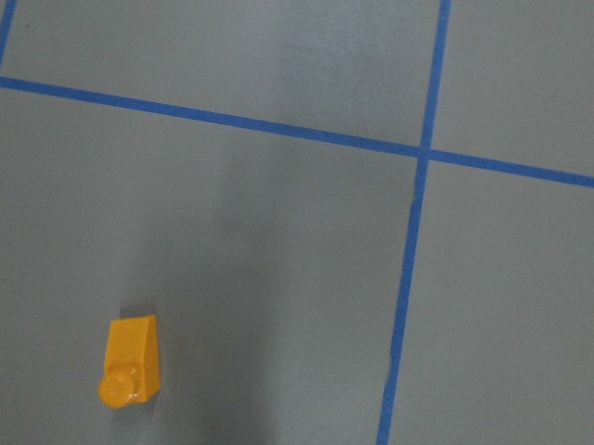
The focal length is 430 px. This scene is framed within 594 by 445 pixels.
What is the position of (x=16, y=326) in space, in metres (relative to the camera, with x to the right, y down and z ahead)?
(-0.244, 0.092, 0.370)

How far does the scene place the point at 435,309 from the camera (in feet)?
1.23

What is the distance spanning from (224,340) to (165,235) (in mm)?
106

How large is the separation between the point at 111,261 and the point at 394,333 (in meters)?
0.26

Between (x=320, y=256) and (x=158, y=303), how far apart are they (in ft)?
0.48

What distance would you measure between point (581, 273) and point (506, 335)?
0.09 metres

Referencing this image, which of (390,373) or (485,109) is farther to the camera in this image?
(485,109)

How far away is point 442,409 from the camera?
368 mm

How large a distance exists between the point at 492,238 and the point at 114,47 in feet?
1.26

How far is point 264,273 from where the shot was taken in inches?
14.86

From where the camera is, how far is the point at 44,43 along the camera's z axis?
0.40 meters

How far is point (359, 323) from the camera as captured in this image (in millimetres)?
374

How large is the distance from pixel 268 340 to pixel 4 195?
0.27m

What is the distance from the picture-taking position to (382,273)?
37.9 cm

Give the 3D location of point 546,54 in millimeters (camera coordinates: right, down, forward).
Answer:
(233, -157, 401)

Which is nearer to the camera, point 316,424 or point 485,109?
point 316,424

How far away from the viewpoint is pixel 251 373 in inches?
14.52

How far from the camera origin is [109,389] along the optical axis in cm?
31.5

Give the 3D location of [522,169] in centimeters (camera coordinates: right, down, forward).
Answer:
(20.3, -4.7, 38.9)

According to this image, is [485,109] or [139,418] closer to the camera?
[139,418]

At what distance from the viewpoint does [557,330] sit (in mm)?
376
